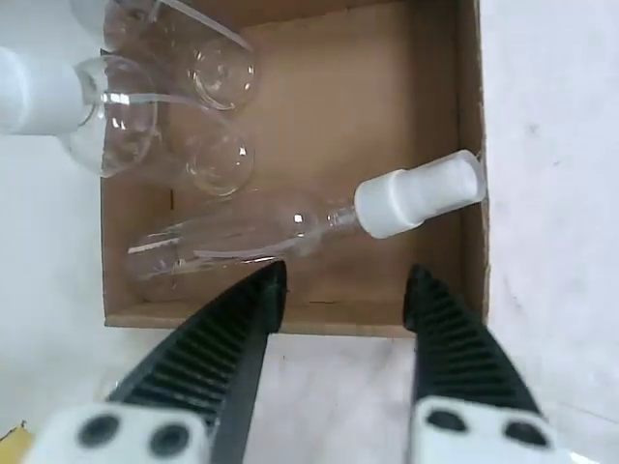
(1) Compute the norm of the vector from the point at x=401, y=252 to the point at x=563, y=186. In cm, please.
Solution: 8 cm.
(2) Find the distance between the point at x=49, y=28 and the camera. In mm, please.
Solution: 281 mm.
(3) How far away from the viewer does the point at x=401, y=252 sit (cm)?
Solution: 21 cm.
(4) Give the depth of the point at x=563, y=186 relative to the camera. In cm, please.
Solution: 19 cm.
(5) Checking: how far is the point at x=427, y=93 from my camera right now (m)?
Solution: 0.21 m.
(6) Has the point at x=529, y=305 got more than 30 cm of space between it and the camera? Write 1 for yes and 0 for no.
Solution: 0
